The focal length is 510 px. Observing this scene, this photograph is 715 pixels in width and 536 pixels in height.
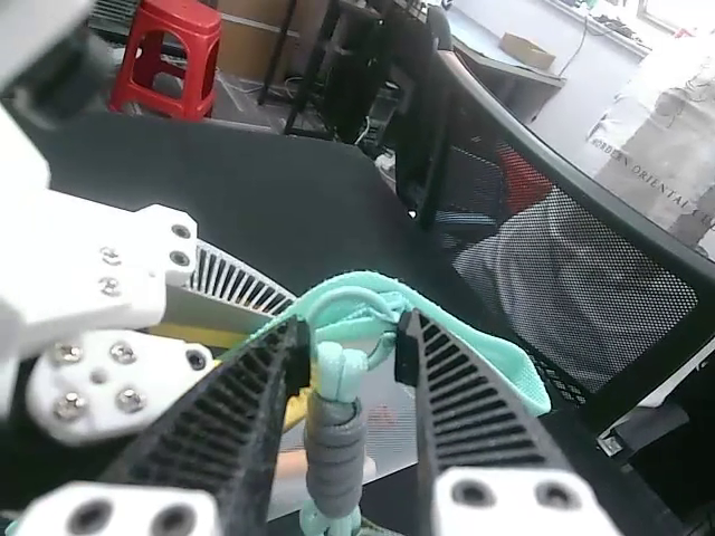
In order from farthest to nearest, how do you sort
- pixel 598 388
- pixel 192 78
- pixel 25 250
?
1. pixel 192 78
2. pixel 598 388
3. pixel 25 250

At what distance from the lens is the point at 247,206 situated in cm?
53.9

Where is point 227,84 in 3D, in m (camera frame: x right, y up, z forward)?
(-0.551, 0.786, 2.260)

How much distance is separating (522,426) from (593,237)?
1.979 ft

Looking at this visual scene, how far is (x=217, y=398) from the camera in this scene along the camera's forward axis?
3.84 inches

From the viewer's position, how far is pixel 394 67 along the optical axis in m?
1.963

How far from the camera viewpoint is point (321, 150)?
697mm

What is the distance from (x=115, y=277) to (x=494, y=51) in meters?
1.872

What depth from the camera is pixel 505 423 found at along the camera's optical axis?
0.305 feet

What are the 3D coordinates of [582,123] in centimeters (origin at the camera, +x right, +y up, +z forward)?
(80.7, 48.2, 178.1)

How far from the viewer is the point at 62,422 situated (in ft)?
0.284

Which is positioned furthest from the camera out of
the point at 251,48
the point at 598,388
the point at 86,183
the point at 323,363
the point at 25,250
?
the point at 251,48

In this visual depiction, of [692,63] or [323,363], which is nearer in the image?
[323,363]

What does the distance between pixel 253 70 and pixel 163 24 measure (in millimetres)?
725

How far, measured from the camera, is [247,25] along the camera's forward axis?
7.328 feet

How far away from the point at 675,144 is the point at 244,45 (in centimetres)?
200.5

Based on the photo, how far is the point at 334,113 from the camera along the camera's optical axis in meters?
2.207

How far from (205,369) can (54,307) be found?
0.112ft

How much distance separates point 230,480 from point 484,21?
2273mm

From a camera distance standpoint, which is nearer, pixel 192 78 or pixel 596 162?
pixel 596 162

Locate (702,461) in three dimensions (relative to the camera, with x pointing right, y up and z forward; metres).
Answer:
(0.870, -0.498, 1.256)

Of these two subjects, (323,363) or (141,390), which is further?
(323,363)

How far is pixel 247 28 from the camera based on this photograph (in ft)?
7.383
